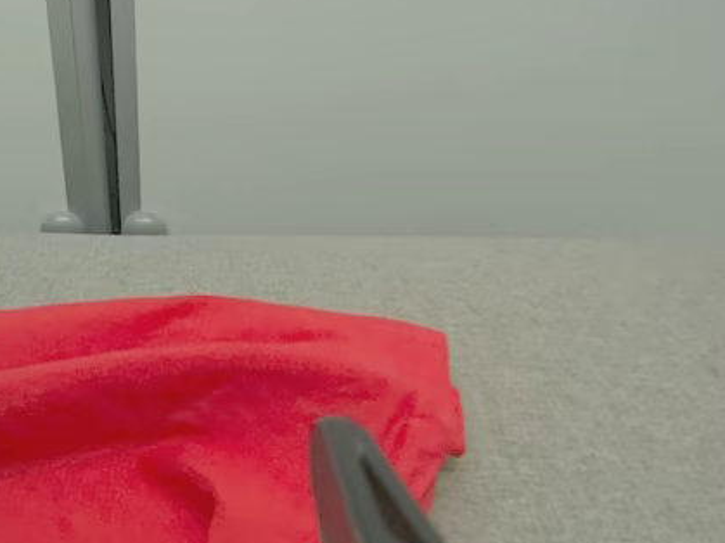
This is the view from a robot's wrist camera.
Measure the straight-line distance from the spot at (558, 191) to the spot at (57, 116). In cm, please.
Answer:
approximately 39.6 cm
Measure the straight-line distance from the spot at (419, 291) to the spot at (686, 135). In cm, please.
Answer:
approximately 41.1 cm
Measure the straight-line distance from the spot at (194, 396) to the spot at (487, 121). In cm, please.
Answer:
approximately 49.1 cm
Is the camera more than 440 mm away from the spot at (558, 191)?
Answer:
yes
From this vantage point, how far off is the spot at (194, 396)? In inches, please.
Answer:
approximately 9.6 in
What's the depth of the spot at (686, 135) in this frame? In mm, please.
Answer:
approximately 716 mm
